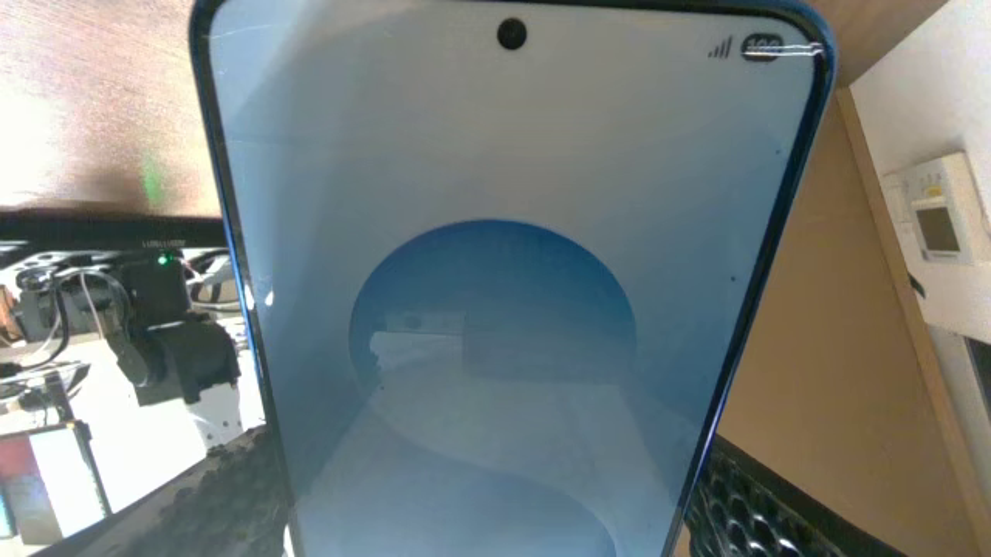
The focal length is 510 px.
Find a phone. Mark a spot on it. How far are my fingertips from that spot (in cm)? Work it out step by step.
Where the fingertips would meet: pixel (491, 457), depth ≈ 9.5 cm
Phone: pixel (507, 167), depth ≈ 6.5 cm
Forward = object depth − fingertip depth = 6.5 − 9.5 = -3.0 cm
Right of the fingertips ≈ 0.2 cm
Down from the fingertips ≈ -4.8 cm
Distance = √(forward² + right² + down²) = √((-3.0)² + 0.2² + (-4.8)²) = 5.7 cm
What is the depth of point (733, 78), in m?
0.060
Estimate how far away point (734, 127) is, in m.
0.062
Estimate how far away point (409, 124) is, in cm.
6.4
